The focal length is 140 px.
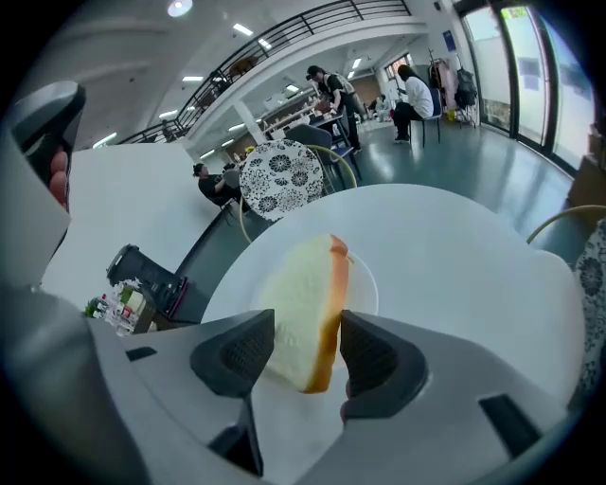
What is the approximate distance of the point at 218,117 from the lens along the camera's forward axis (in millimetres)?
3231

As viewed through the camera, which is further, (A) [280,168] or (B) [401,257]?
(A) [280,168]

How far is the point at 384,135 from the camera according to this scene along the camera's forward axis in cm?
232.3

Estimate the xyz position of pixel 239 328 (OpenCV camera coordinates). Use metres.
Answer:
(-0.037, 0.050, 0.070)

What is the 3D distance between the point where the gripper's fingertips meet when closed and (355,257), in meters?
0.113

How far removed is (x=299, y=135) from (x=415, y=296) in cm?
131.8

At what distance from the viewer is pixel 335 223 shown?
0.799 feet

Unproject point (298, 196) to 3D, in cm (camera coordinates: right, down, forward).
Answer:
(-2.6, -22.0, 69.4)

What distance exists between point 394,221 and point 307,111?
14.542 feet

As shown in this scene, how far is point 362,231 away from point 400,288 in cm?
9.8

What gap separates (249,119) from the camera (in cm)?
309.0

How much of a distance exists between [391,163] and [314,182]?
1576 millimetres

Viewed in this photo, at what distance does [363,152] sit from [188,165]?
11.821 ft

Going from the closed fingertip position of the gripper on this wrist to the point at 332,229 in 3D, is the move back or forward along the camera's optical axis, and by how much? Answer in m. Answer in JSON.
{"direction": "forward", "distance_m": 0.131}

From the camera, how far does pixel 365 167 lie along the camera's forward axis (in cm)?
175.9

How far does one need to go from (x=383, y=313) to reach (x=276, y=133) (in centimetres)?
451.5

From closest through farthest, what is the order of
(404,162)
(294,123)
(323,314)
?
1. (323,314)
2. (404,162)
3. (294,123)

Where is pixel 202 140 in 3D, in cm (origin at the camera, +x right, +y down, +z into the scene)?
(-364.0, -358.3, 384.7)

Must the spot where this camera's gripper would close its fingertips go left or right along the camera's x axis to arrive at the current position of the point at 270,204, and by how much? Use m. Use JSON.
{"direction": "left", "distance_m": 0.161}

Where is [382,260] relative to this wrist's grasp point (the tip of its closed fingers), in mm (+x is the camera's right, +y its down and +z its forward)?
(104, -28, 58)

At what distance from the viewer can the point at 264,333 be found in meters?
0.091

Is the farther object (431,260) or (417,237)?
(417,237)

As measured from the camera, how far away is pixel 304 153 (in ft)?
1.978

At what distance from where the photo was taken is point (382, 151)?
189.7 cm

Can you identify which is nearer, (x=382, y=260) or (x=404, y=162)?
(x=382, y=260)

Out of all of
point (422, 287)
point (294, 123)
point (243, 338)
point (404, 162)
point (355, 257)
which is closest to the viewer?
point (243, 338)

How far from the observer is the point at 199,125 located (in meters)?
3.277
